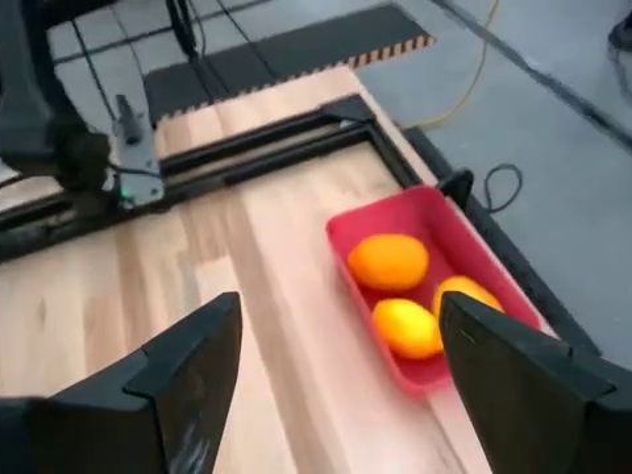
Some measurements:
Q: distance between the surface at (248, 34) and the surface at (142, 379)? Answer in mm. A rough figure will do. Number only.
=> 2605
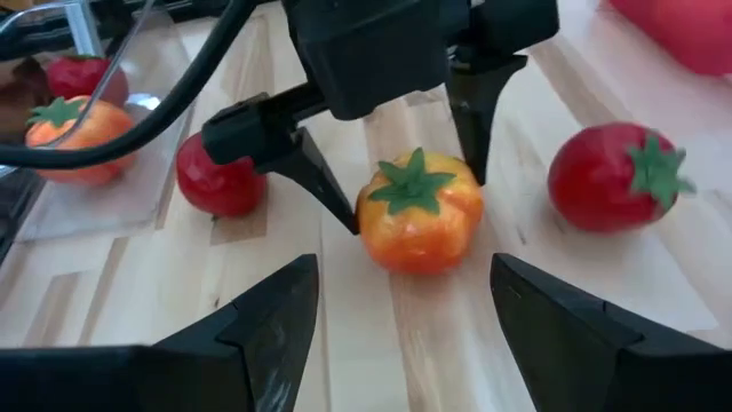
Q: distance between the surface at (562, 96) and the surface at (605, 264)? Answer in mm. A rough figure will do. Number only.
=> 167
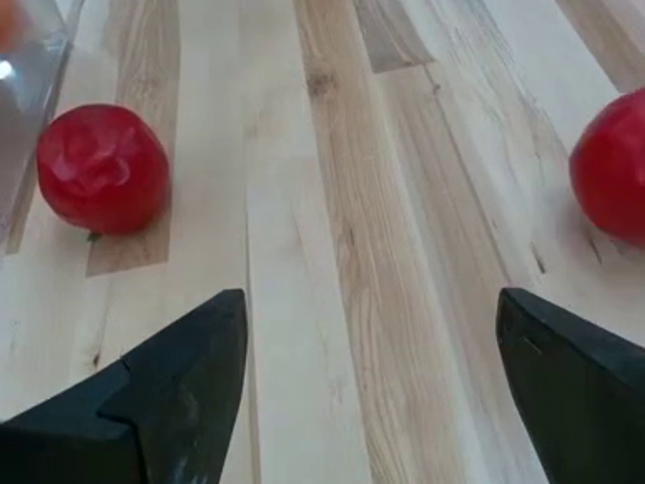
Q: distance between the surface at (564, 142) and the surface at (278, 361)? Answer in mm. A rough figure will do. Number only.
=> 192
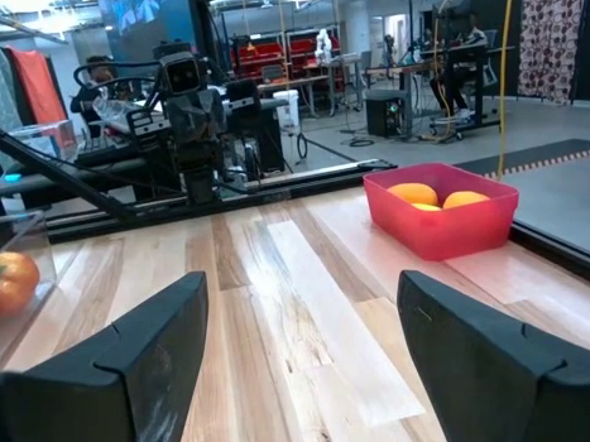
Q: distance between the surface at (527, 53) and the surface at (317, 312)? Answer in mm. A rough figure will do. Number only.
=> 6147
